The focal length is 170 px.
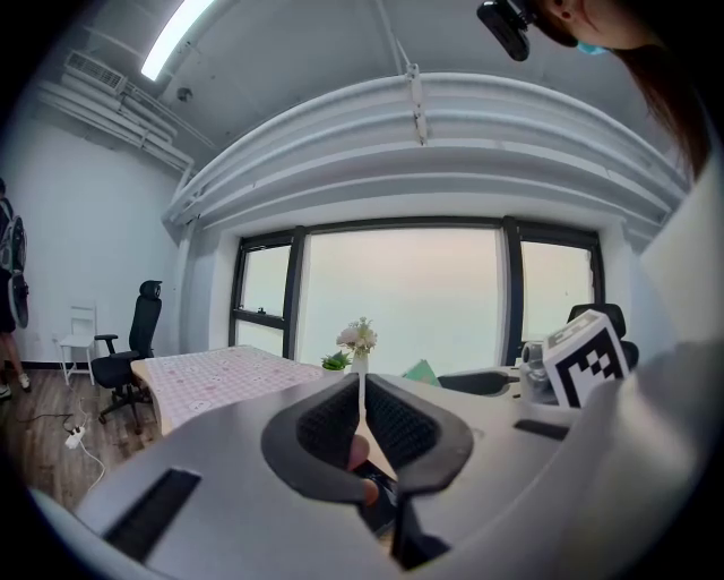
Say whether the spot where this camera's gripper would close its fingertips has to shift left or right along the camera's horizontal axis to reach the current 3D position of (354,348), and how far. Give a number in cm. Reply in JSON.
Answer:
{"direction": "left", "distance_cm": 3.9}

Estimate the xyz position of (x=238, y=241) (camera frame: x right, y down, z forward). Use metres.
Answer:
(-1.482, -0.578, 1.745)

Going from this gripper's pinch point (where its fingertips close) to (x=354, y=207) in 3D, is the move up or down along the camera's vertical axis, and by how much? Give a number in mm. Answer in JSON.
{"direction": "up", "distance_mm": 623}

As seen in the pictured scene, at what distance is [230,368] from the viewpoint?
0.711 metres

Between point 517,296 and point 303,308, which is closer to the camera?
point 517,296

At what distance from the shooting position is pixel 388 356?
1.192m

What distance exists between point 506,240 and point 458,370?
37.72 inches

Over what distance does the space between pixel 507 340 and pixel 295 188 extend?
1.883m

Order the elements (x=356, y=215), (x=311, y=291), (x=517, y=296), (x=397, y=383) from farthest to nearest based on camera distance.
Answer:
(x=311, y=291)
(x=356, y=215)
(x=517, y=296)
(x=397, y=383)

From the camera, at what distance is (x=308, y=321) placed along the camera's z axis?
144.5 centimetres

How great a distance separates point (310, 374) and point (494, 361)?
1184 millimetres

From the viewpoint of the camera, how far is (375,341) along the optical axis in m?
0.684

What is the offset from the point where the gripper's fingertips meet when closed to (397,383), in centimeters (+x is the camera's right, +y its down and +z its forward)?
(1.3, 0.2, -1.8)

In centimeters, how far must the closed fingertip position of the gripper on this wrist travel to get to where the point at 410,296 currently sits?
112.5

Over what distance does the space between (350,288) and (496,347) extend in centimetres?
115.0

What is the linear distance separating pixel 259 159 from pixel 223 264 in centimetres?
127.0

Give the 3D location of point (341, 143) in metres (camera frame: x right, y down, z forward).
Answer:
(-0.115, -0.813, 0.771)

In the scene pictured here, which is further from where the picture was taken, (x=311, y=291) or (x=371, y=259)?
(x=311, y=291)

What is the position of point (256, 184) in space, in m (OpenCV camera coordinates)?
(-0.845, -0.849, 1.109)

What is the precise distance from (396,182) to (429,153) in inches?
10.68

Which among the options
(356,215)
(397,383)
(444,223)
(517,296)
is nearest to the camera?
(397,383)

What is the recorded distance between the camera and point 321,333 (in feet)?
4.552

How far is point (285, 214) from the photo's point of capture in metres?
1.240

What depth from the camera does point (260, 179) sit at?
3.448 feet

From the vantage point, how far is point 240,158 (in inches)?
31.41

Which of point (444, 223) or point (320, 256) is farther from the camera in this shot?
point (320, 256)

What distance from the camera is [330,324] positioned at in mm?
1368
